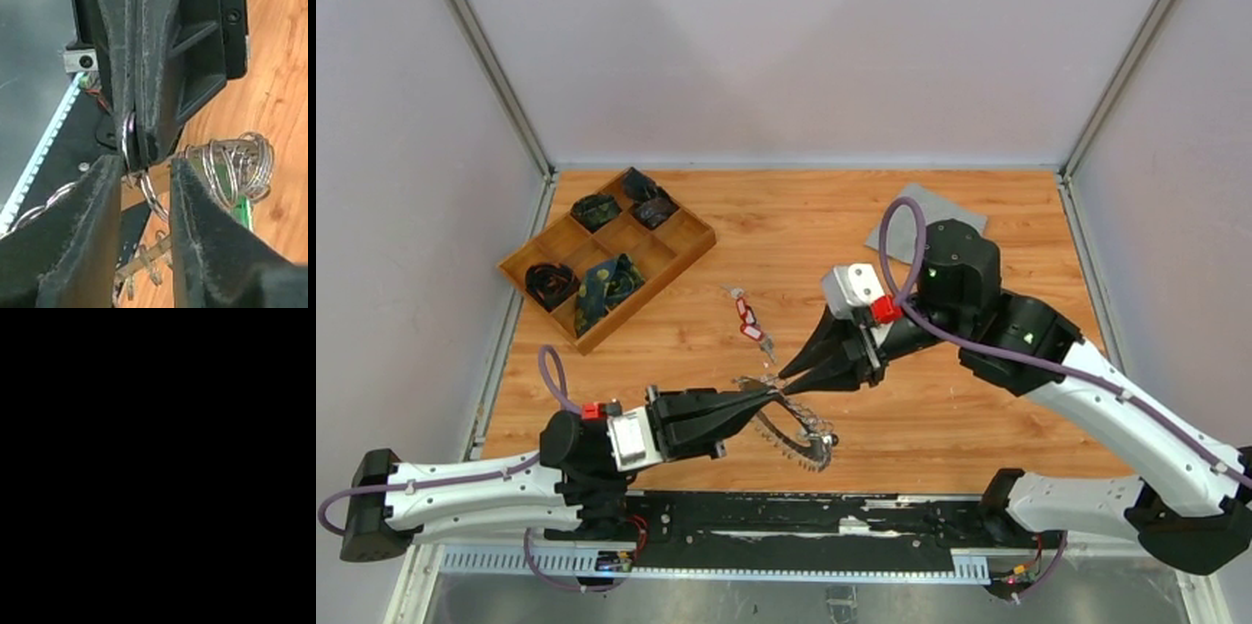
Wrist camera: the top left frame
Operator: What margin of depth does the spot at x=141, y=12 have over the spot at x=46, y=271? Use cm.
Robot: about 9.5 centimeters
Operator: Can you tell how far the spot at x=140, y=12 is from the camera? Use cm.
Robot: about 17.3 centimeters
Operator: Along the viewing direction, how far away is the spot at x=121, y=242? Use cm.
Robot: about 53.3 centimeters
